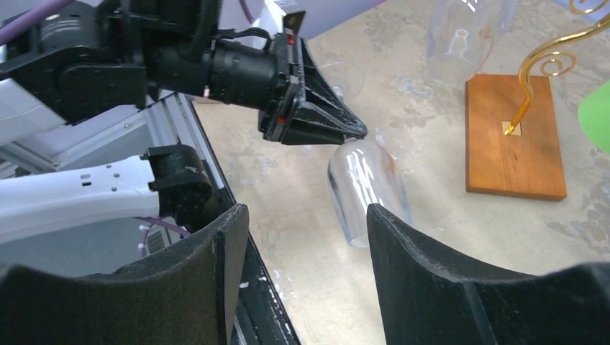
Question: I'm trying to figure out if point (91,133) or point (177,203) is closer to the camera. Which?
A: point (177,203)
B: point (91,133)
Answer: A

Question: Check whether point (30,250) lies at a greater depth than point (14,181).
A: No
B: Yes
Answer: B

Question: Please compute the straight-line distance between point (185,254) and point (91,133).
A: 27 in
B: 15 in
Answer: A

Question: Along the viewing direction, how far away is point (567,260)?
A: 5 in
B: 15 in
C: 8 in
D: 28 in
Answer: B

